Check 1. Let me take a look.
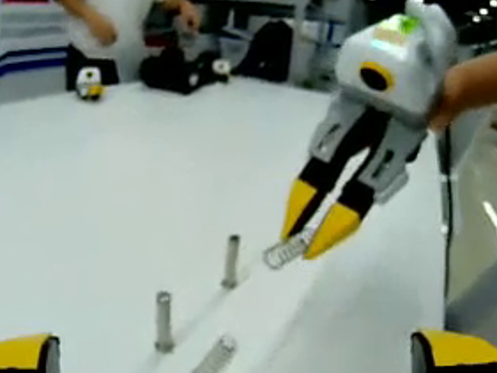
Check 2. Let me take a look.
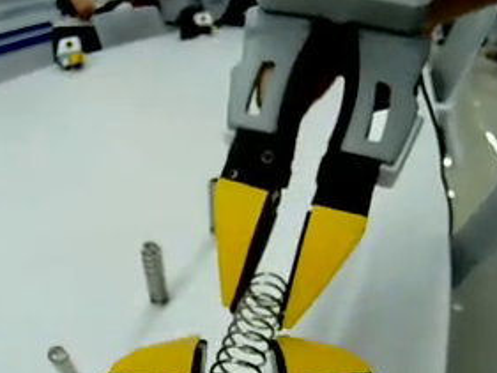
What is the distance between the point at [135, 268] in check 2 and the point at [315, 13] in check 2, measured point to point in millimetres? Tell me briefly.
Approximately 265 mm.

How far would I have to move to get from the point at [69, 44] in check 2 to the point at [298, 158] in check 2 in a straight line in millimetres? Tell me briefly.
About 920 mm, straight-line.

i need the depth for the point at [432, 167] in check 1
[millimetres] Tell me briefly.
It's roughly 845 mm from the lens.

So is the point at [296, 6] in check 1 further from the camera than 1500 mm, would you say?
Yep.

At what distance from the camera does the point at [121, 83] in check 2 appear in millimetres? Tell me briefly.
Depth: 859 mm.

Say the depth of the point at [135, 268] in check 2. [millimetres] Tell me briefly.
323 mm or so.

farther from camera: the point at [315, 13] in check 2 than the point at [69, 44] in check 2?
Nope.

